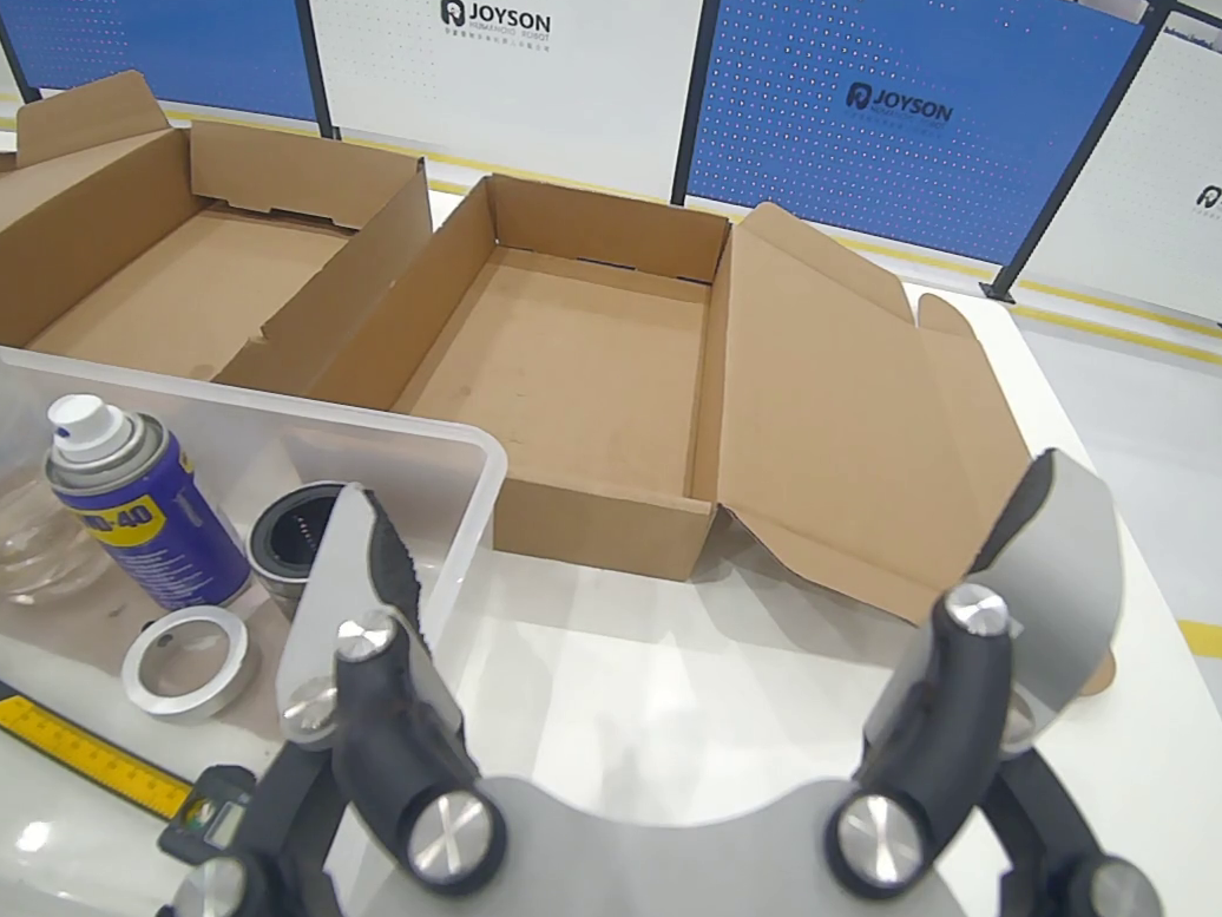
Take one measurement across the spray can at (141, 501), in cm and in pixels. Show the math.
Physical size: about 4.5 cm
Opposite edges: (98, 540), (188, 460)
Apparent size = sqrt((188 - 98)^2 + (540 - 460)^2) = 120 px
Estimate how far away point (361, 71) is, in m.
2.112
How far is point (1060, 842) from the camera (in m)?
0.070
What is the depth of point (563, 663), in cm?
27.6
